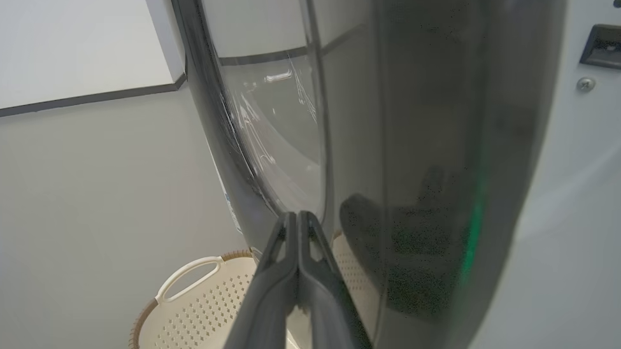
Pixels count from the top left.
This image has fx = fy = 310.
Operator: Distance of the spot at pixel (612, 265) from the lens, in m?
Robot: About 0.182 metres.
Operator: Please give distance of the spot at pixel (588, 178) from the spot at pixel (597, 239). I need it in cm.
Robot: About 3.6 centimetres.
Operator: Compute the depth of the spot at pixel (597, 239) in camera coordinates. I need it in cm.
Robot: About 18.2 centimetres.
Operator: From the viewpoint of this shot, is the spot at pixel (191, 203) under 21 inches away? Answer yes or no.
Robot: No.
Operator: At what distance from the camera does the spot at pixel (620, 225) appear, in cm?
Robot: About 17.1 centimetres.
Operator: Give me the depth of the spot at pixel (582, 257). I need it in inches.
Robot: About 7.5 inches.
